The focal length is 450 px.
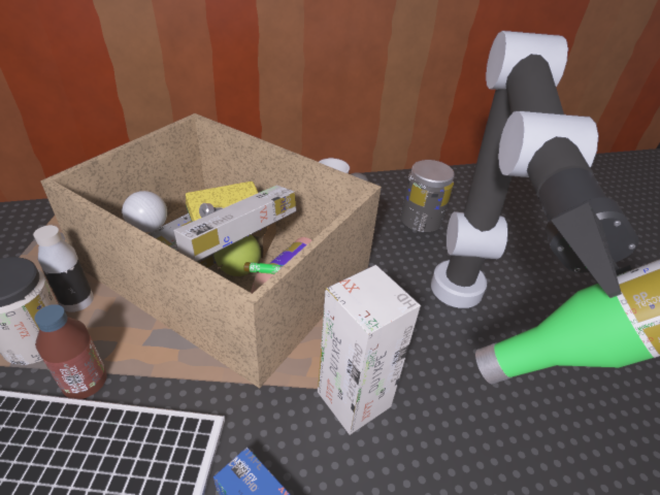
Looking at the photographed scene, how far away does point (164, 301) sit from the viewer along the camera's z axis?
24.77 inches

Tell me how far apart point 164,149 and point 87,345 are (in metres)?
0.39

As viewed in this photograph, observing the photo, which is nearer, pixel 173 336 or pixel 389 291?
pixel 389 291

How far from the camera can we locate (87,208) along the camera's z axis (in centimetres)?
60.7

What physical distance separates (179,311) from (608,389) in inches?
24.43

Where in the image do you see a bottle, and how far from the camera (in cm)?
[586,331], 31.3 cm

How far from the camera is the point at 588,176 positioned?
397 millimetres

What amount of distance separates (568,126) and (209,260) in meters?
0.56

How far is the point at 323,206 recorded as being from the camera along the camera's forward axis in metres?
0.77

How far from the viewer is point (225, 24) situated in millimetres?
910

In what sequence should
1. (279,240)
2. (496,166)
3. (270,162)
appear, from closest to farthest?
(496,166)
(270,162)
(279,240)

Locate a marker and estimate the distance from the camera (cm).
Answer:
(261, 267), 67.9 cm

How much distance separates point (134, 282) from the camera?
65.2cm

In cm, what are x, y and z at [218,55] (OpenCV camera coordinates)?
(-23.7, -40.7, 94.5)

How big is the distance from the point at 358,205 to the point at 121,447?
1.407 feet

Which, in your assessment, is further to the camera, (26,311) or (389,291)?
(26,311)

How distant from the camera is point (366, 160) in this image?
1.21 m

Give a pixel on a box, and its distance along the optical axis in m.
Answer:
(234,222), 0.635 m

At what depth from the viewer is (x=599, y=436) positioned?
586 mm

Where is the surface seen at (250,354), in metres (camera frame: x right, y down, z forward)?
(-0.101, 0.135, 0.566)
